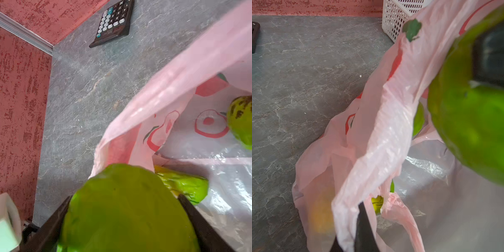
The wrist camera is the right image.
How far does the camera sit from the surface at column 263, row 191, in inches?
roughly 6.8 inches
The surface at column 311, row 40 is how far from the surface at column 263, row 191, in inches?
roughly 14.3 inches
At what distance from the camera does the surface at column 311, row 40 appear, in inches?
roughly 14.4 inches
The surface at column 254, row 120: more than 16 inches from the lens or not? (Y/N)
N
